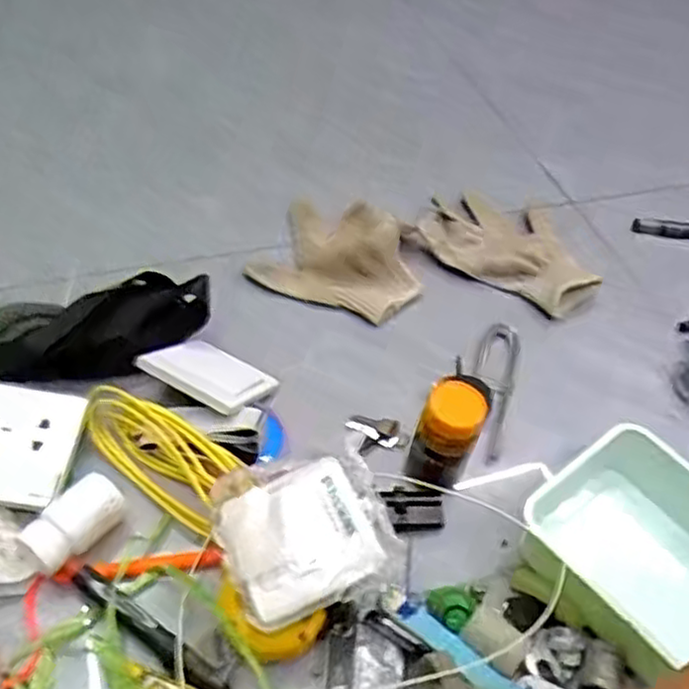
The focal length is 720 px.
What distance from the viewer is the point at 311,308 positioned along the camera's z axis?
693mm

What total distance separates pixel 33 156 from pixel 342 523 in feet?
1.849

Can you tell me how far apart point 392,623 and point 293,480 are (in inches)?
4.46

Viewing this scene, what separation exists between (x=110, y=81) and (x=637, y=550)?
2.511 feet

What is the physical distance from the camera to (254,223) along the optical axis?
782 mm

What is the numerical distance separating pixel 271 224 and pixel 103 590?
0.434 metres

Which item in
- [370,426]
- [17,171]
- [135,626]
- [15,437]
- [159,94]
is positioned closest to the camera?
[135,626]

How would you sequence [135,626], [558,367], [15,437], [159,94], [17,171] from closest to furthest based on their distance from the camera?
1. [135,626]
2. [15,437]
3. [558,367]
4. [17,171]
5. [159,94]

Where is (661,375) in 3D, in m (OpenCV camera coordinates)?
(0.304, 0.030, 0.693)

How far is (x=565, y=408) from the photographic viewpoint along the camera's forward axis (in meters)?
0.647

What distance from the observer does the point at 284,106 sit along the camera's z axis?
866 millimetres

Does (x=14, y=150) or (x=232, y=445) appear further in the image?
(x=14, y=150)

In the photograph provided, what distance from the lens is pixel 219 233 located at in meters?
0.761

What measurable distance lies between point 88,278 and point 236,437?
248 mm

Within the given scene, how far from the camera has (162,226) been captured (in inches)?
29.48

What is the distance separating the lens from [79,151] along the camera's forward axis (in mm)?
792

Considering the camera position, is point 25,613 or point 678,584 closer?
point 25,613

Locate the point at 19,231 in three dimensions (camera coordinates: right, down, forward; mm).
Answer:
(-323, -113, 719)

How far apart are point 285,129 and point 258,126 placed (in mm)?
32

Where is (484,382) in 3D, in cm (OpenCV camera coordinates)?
(12.7, 3.5, 65.8)

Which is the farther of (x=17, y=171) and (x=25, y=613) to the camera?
(x=17, y=171)

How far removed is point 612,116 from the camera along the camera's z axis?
1.460 m

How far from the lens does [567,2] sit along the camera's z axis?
127.0 centimetres
